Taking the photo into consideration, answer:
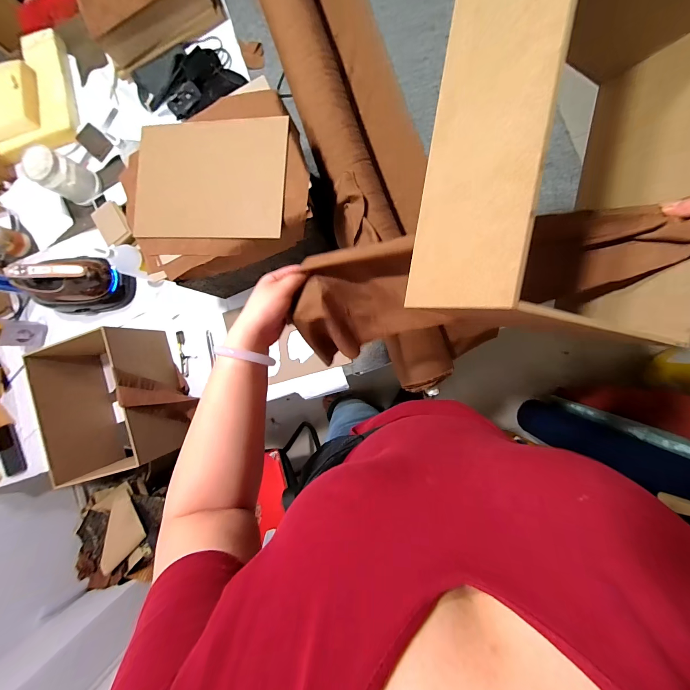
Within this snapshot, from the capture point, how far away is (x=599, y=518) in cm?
17.9

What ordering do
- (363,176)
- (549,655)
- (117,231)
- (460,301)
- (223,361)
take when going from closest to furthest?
(549,655), (460,301), (223,361), (363,176), (117,231)

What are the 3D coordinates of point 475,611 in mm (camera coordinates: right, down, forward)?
(75, 153, 172)

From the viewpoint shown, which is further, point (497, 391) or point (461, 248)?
point (497, 391)

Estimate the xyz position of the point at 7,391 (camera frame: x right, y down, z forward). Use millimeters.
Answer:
(-1095, 151, 978)

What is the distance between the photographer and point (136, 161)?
2.156ft

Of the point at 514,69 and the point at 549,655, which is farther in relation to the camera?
the point at 514,69

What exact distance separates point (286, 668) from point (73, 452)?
0.936 m

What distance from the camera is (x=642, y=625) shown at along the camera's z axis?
0.138 m

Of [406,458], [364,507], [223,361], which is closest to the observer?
[364,507]

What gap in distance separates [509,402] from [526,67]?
1.485 metres

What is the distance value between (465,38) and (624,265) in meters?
0.280

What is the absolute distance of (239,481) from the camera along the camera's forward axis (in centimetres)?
36.9

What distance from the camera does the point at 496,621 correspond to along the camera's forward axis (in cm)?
16.5

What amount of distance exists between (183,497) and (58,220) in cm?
132.8

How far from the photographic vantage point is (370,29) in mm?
820

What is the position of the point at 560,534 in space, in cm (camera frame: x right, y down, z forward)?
(12.7, 11.2, 17.8)

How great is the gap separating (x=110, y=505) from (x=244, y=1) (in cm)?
183.0

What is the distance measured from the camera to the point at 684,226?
11.34 inches

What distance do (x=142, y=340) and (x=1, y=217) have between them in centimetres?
83.2

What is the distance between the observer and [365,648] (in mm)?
155

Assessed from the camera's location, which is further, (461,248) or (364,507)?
(461,248)

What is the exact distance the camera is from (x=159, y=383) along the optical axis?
2.696ft
